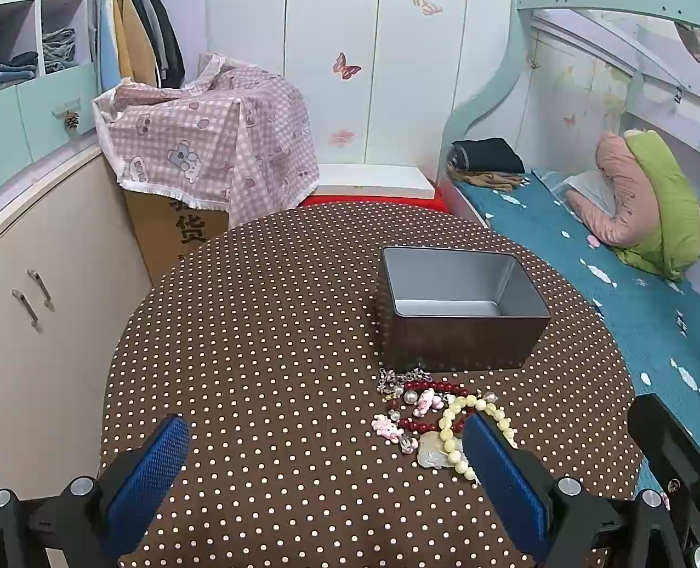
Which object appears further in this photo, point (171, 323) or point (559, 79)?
point (559, 79)

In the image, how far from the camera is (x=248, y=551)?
16.1 cm

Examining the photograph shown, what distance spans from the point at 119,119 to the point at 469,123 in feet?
4.906

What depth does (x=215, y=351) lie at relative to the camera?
11.57 inches

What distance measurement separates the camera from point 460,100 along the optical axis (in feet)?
4.742

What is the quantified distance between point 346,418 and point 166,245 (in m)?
1.018

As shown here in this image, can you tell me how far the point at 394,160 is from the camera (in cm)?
165.7

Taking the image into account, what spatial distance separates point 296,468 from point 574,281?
105.4cm

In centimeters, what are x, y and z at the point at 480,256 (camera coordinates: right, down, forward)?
(13.2, -3.0, 32.5)

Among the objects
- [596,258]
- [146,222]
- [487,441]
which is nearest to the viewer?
[487,441]

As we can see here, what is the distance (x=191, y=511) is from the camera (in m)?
0.177

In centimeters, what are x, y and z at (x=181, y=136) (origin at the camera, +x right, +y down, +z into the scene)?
(-44.7, -41.8, 78.3)

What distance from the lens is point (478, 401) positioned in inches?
9.91

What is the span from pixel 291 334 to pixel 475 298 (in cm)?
20.4

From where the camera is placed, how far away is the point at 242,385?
0.266 meters

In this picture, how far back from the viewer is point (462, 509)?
0.192m

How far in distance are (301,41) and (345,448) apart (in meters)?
1.601

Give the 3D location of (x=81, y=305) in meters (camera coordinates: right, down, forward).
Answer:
(-0.724, 0.036, 0.710)

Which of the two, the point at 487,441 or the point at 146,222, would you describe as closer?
the point at 487,441

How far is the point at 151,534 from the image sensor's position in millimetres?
155

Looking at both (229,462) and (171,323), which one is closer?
(229,462)

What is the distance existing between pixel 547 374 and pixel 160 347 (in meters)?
0.385

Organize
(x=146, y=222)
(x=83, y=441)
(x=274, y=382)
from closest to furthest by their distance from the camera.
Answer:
(x=274, y=382) → (x=83, y=441) → (x=146, y=222)
